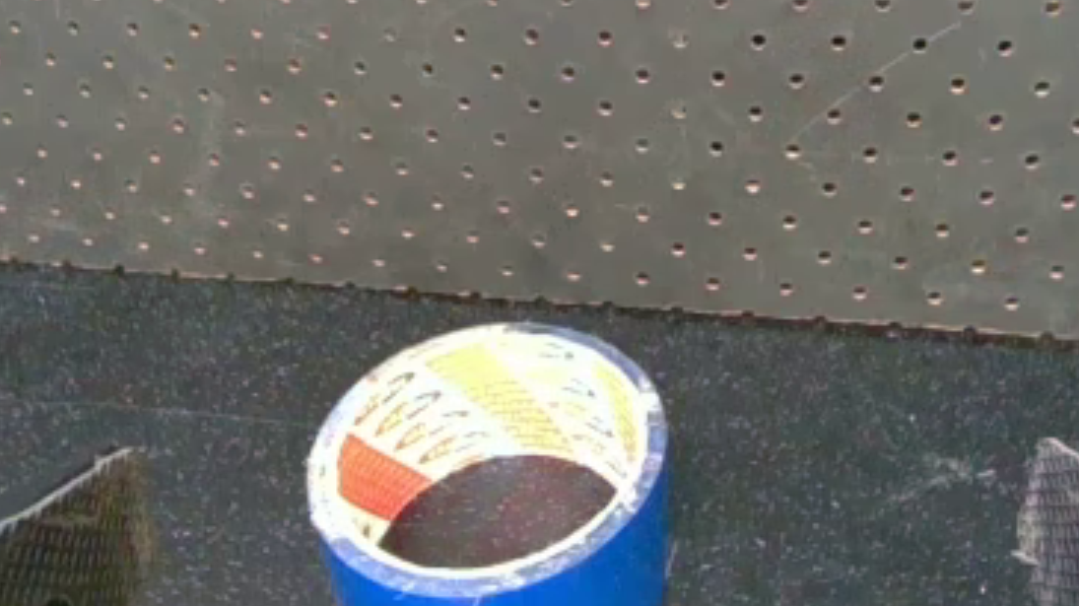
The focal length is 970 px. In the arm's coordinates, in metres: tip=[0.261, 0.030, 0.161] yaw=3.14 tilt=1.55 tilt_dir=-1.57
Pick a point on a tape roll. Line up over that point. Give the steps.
Tape roll: pixel (495, 504)
Spot straight below the gripper: below the image
Offset right in the image ≈ -0.036 m
Offset up in the image ≈ 0.130 m
Image right, in the arm's axes = (cos(yaw), sin(yaw)) = (cos(3.14), sin(3.14)) = (-1.000, 0.002)
Image up, in the arm's axes = (-sin(yaw), cos(yaw)) = (-0.002, -1.000)
Move = offset right × image right + offset up × image up = -0.036 × (-1.000, 0.002) + 0.130 × (-0.002, -1.000) = (0.036, -0.130) m
New position = tip + move = (0.261, 0.030) + (0.036, -0.130) = (0.297, -0.100) m
Length of the move = √(0.036² + (-0.130)²) = 0.135 m
Lined up to begin with (within 0.02 m)? 0.135 ≥ 0.02, so no
